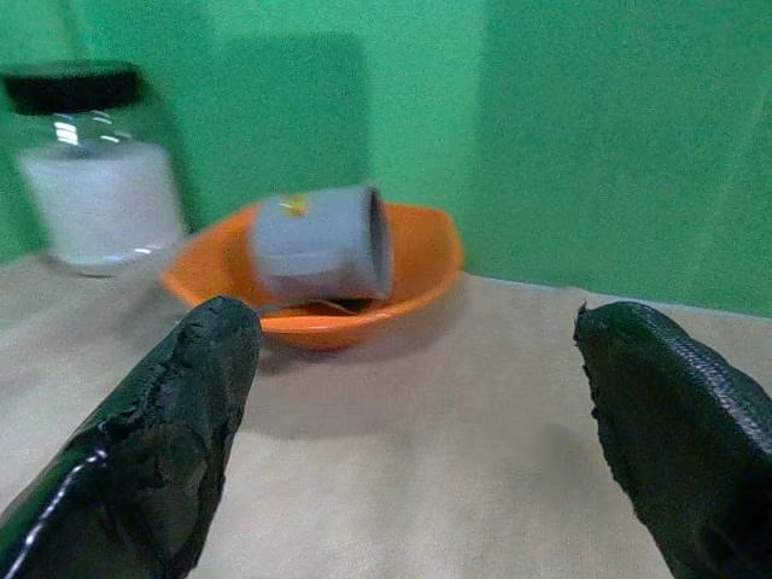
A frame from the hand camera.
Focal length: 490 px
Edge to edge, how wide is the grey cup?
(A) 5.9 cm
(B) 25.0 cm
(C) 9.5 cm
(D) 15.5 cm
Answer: (C) 9.5 cm
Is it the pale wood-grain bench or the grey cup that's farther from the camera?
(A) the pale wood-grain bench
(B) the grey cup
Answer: (B) the grey cup
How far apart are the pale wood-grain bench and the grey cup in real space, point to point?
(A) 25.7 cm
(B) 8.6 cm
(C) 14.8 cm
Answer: (C) 14.8 cm
